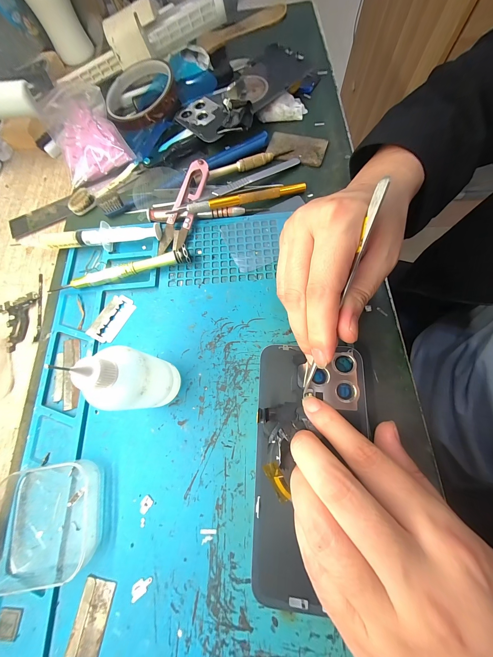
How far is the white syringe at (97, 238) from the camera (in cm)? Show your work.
Edge pixels: (25, 237), (160, 240)
True size across the view: about 12.5 cm
Size in the image = sqrt((160 - 25)^2 + (240 - 237)^2) = 135 px
Focal length: about 230 px
Depth = focal length * true size / size in the image = 230 * 12.5 / 135 = 21.3 cm
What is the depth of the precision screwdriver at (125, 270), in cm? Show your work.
Edge pixels: (57, 289), (190, 253)
True size across the view: about 12.0 cm
Size in the image = sqrt((190 - 57)^2 + (289 - 253)^2) = 138 px
Depth = focal length * true size / size in the image = 230 * 12.0 / 138 = 20.0 cm
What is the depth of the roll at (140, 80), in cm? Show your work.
Edge pixels: (105, 98), (177, 98)
True size across the view: about 7.9 cm
Size in the image = 177 - 105 = 72 px
Depth = focal length * true size / size in the image = 230 * 7.9 / 72 = 25.2 cm
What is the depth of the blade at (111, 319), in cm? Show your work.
Edge pixels: (128, 298), (96, 340)
True size across the view: about 4.6 cm
Size in the image = sqrt((128 - 96)^2 + (340 - 298)^2) = 53 px
Depth = focal length * true size / size in the image = 230 * 4.6 / 53 = 20.0 cm
